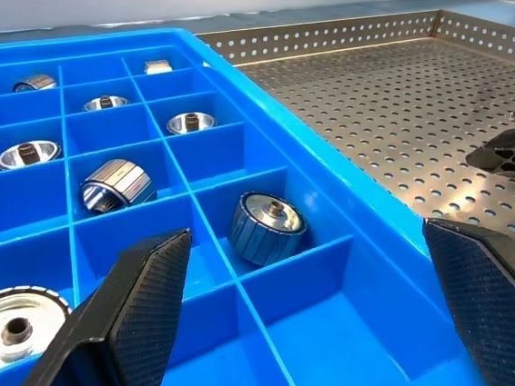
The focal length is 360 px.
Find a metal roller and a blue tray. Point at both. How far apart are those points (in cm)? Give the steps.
Metal roller: at (267, 229), depth ≈ 17.5 cm
Blue tray: at (344, 320), depth ≈ 17.0 cm
Difference across the image ≈ 5.6 cm
Depth difference = 17.5 − 17.0 = 0.5 cm
Total distance = √(difference across the image² + depth difference²) = √(5.6² + 0.5²) = 5.6 cm
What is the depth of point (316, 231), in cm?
18.6
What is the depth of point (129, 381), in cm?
6.4
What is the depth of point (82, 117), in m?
0.228
